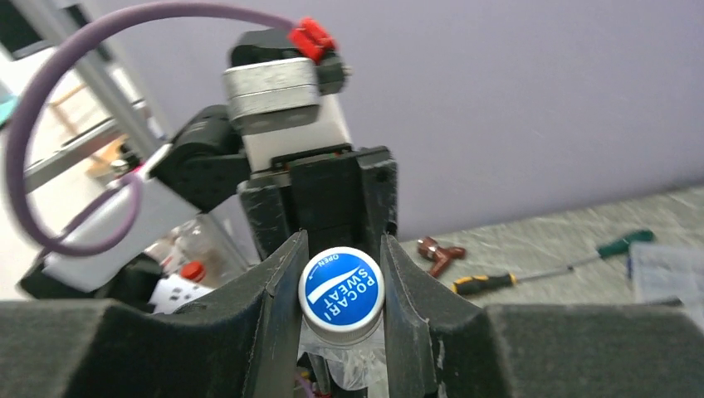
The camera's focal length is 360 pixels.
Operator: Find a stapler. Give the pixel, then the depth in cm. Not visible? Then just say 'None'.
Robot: None
Operator: Does the blue-topped cap at x=340, y=298 sit beyond the 30 cm mark from the camera? Not visible? Then just say 'None'.
Robot: no
Operator: What's the depth to pixel x=642, y=235? Round it. Reply in plain English.
Robot: That's 58 cm.
